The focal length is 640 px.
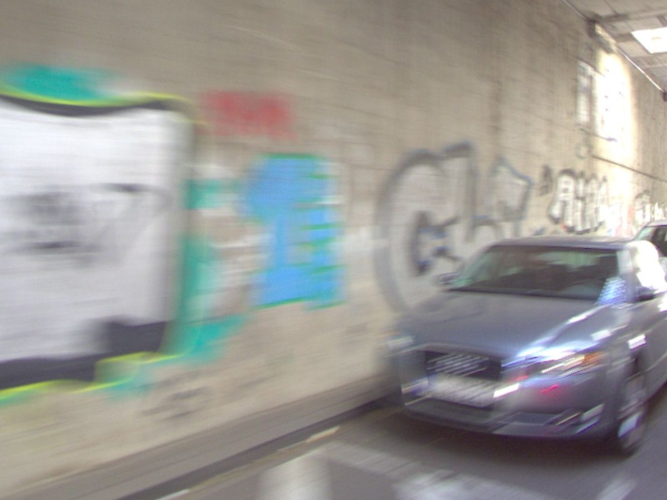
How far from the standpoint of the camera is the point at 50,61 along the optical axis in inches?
131

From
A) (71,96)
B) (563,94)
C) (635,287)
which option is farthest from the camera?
(563,94)

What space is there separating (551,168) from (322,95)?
19.3ft

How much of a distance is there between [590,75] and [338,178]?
7904 mm

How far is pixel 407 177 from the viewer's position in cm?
661

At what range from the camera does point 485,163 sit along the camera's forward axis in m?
8.12

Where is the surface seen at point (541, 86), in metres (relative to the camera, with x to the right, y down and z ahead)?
(3.07, -2.35, 9.79)

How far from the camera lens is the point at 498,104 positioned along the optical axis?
846cm

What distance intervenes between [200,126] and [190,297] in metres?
1.12

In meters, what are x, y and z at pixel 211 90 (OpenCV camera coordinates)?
(-0.84, -1.06, 4.33)

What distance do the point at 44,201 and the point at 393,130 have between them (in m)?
3.79

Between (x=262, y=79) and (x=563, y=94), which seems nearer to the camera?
(x=262, y=79)

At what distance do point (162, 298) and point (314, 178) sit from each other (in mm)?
1825

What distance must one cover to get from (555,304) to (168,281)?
272 centimetres

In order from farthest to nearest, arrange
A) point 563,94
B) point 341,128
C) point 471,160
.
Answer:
point 563,94, point 471,160, point 341,128

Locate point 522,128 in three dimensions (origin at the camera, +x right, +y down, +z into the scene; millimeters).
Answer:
(2615, -1635, 9158)

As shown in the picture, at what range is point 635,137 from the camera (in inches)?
586

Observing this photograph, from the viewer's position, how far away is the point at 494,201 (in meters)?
8.44

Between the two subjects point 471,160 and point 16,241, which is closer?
point 16,241

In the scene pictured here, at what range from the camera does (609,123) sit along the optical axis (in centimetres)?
1300

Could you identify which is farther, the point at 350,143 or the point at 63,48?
the point at 350,143

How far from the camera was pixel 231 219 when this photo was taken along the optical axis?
14.9 ft

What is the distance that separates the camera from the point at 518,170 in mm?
9075
